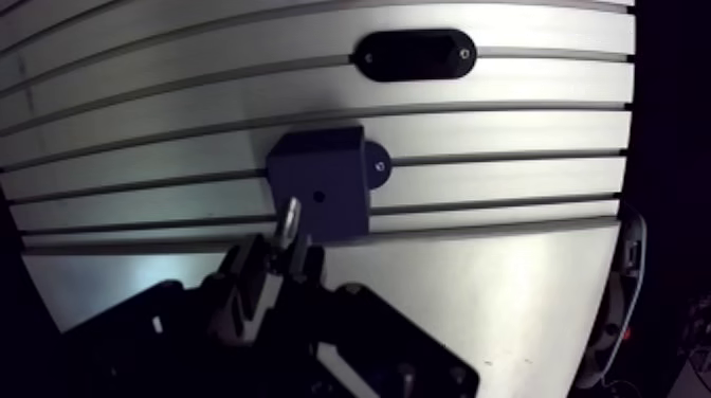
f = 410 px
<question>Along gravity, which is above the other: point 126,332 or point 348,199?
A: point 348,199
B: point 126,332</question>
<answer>B: point 126,332</answer>
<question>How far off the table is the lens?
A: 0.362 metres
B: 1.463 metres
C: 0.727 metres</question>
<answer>A: 0.362 metres</answer>
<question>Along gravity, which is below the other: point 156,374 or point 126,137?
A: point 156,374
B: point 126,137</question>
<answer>B: point 126,137</answer>
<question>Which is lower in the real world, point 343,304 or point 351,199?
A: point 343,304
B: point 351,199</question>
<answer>B: point 351,199</answer>
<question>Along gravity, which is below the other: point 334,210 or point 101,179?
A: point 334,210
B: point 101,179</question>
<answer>B: point 101,179</answer>
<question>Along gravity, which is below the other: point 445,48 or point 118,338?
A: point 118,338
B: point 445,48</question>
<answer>B: point 445,48</answer>
